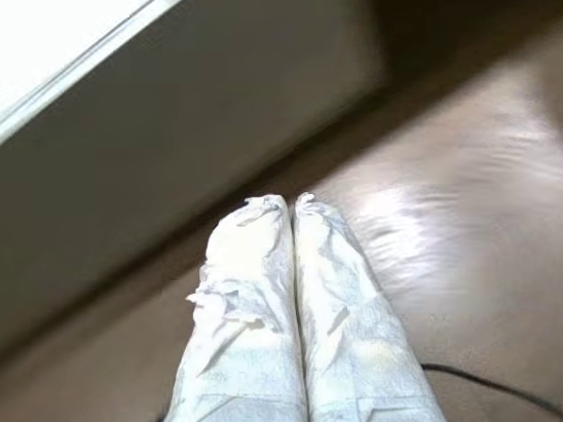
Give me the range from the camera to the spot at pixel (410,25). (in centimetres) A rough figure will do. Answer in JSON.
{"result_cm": 121}
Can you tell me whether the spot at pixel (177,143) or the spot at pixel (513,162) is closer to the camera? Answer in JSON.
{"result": "spot at pixel (177,143)"}
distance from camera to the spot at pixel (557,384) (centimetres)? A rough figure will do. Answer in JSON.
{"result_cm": 104}
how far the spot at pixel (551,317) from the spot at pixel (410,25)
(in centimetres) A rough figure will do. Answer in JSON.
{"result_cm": 56}
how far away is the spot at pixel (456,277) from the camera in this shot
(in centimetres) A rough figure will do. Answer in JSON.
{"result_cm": 111}
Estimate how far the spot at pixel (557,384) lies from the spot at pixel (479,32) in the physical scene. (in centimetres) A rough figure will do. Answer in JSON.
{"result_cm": 60}
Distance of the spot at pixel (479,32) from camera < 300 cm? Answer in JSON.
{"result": true}
